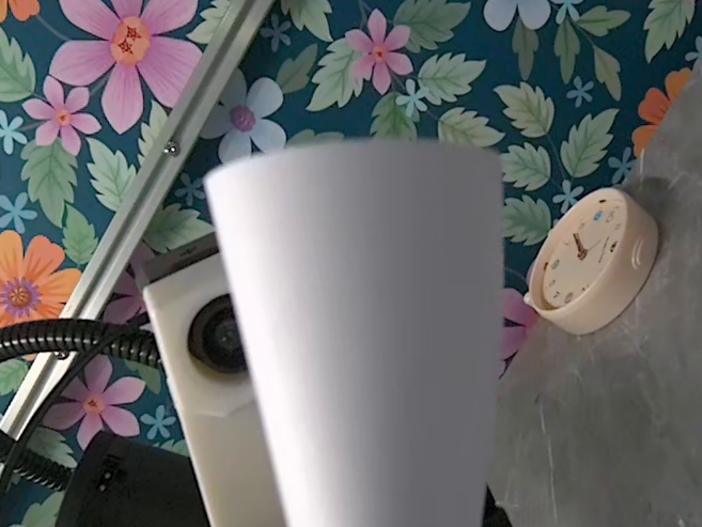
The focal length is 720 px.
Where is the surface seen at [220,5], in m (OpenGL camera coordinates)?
(-0.116, 0.217, -0.686)

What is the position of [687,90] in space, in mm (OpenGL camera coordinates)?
(325, 152, -695)

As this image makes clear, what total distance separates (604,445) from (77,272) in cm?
50.7

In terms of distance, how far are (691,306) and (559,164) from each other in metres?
0.269

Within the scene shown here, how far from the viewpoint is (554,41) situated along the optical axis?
0.751 meters

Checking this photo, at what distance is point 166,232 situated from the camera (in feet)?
2.366

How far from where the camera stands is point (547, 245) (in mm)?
700

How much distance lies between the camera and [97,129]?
0.689 m

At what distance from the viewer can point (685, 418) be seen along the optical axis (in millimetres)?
489

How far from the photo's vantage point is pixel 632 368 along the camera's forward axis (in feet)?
1.845

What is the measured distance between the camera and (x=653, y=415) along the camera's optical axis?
0.516 metres

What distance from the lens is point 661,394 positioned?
0.519 m

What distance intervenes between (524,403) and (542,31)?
1.156 feet

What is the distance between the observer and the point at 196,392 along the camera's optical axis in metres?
0.178

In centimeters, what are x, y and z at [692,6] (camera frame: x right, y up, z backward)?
(36.2, 24.7, -76.8)

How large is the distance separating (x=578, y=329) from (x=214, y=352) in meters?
0.512
